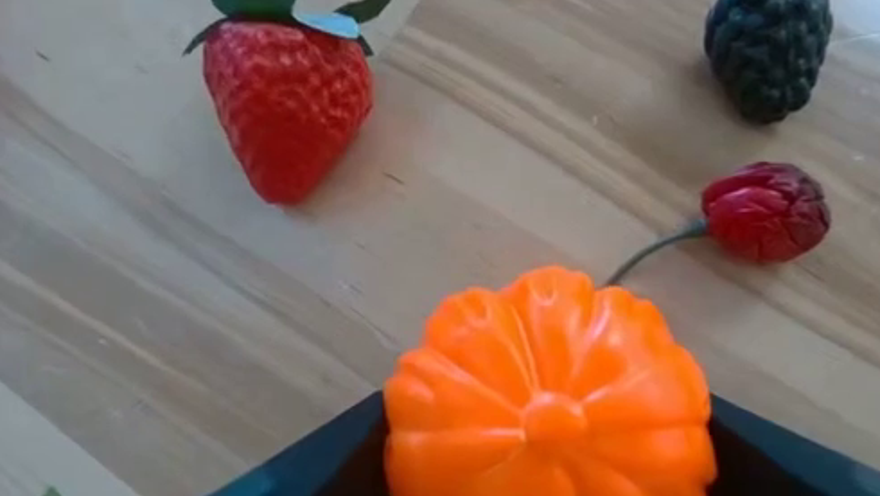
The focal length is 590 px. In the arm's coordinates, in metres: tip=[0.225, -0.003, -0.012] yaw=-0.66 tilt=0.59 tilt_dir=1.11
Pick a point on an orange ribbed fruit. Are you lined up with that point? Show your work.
Orange ribbed fruit: at (546, 460)
Going straight down, the gripper lands at: (546, 415)
Gap right in the image: about 0.001 m
Gap up in the image: about -0.007 m
Image right, in the arm's axes = (cos(yaw), sin(yaw)) = (cos(-0.66), sin(-0.66)) = (0.790, -0.613)
Image up, in the arm's axes = (-sin(yaw), cos(yaw)) = (0.613, 0.790)
Move = gap right * image right + gap up * image up = 0.001 * (0.790, -0.613) + (-0.007) * (0.613, 0.790) = (-0.004, -0.006) m
Goal = tip + move = (0.225, -0.003) + (-0.004, -0.006) = (0.221, -0.009) m
Distance to move = sqrt((-0.004)^2 + (-0.006)^2) = 0.007 m
Lined up (within 0.02 m)? 0.007 < 0.02, so yes
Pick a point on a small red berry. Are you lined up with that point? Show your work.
Small red berry: at (767, 209)
Going straight down, the gripper lands at: (546, 415)
Gap right in the image: about 0.039 m
Gap up in the image: about 0.036 m
Image right, in the arm's axes = (cos(yaw), sin(yaw)) = (cos(-0.66), sin(-0.66)) = (0.790, -0.613)
Image up, in the arm's axes = (-sin(yaw), cos(yaw)) = (0.613, 0.790)
Move = gap right * image right + gap up * image up = 0.039 * (0.790, -0.613) + 0.036 * (0.613, 0.790) = (0.053, 0.005) m
Goal = tip + move = (0.225, -0.003) + (0.053, 0.005) = (0.278, 0.002) m
Distance to move = sqrt(0.053^2 + 0.005^2) = 0.053 m
Lined up (within 0.02 m)? 0.053 >= 0.02, so no
